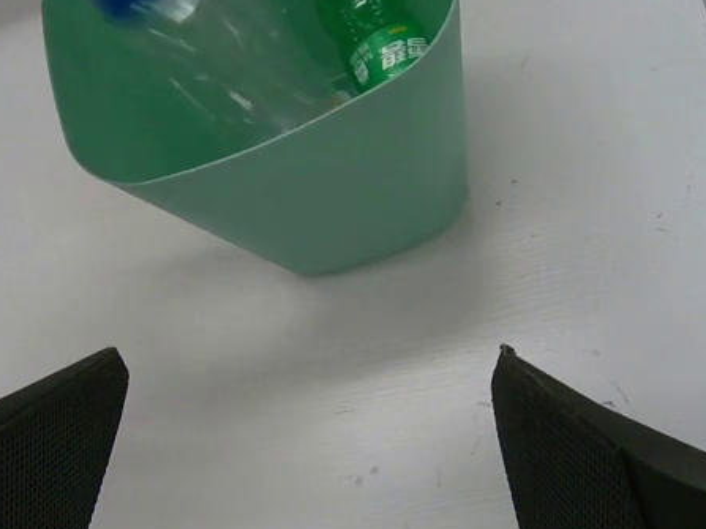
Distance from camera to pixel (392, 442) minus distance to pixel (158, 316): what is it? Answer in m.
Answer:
-0.073 meters
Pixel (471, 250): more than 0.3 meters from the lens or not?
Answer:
yes
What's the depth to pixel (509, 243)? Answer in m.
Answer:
0.498 meters
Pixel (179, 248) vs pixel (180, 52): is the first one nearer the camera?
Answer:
no
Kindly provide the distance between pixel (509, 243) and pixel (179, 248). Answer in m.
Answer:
0.292 meters
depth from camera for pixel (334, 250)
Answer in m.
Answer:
0.453 meters
